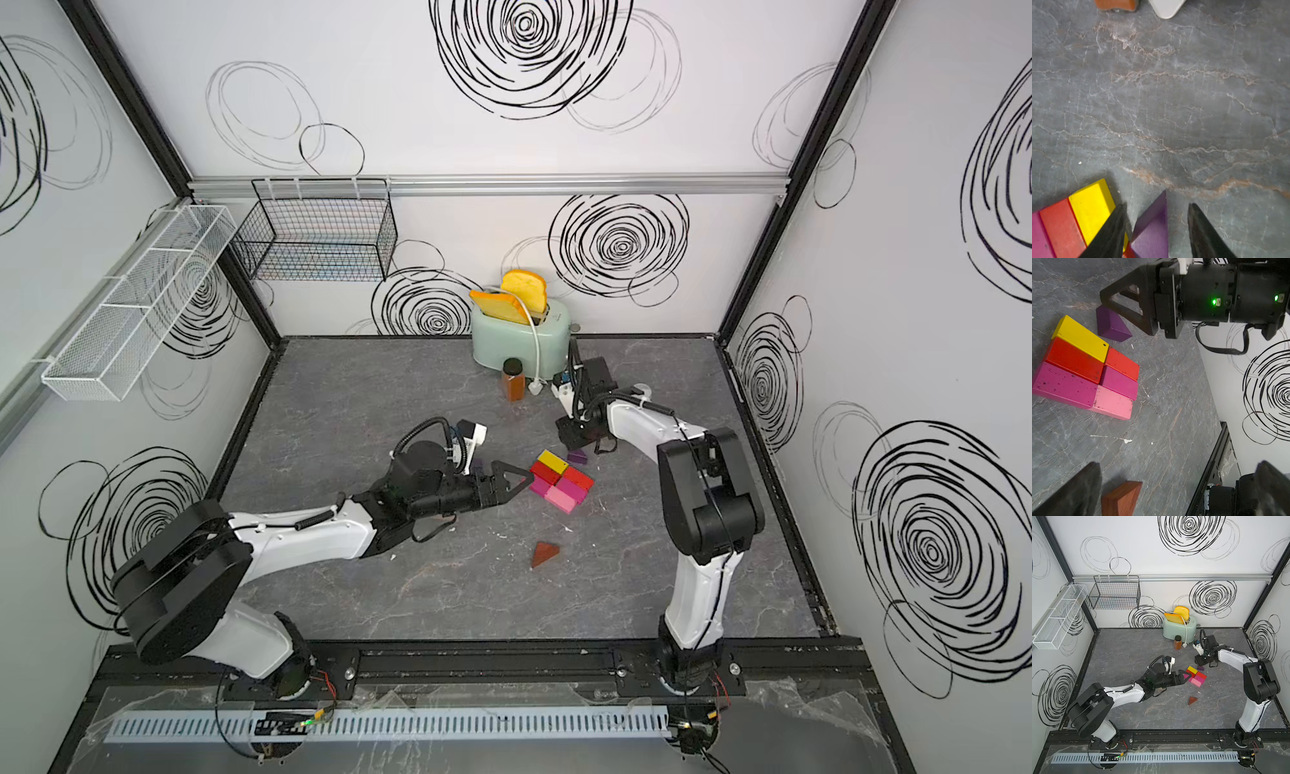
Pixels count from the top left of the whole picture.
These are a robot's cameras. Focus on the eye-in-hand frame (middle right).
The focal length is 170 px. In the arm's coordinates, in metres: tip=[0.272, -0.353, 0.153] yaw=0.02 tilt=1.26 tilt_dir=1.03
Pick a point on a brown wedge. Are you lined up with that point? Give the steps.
Brown wedge: pixel (1121, 501)
Where the gripper would land, going straight down: (1051, 467)
Error right in the picture ≈ 0.069 m
Error up in the picture ≈ -0.032 m
Picture right, in the arm's axes = (cos(yaw), sin(yaw)) = (cos(0.02), sin(0.02)) = (1.000, 0.020)
Picture up, in the arm's axes = (-sin(yaw), cos(yaw)) = (-0.020, 1.000)
Move = error right × picture right + error up × picture up = 0.069 × (1.000, 0.020) + (-0.032) × (-0.020, 1.000) = (0.070, -0.031) m
Target = tip + move = (0.272, -0.353) + (0.070, -0.031) = (0.342, -0.384) m
Distance to move = √(0.070² + (-0.031)²) = 0.077 m
Lined up (within 0.02 m)? 0.077 ≥ 0.02, so no
